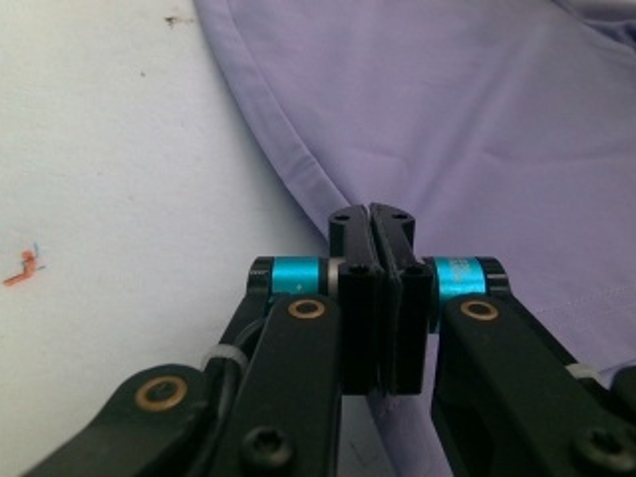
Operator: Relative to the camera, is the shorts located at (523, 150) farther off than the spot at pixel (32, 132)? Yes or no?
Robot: yes
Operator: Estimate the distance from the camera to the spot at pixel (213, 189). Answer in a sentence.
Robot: Relative to the camera, the spot at pixel (213, 189) sits at a depth of 14.9 centimeters.
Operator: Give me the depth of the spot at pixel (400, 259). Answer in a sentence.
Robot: The spot at pixel (400, 259) lies at roughly 8.4 centimeters from the camera.
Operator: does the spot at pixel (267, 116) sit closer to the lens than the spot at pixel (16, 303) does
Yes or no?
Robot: no
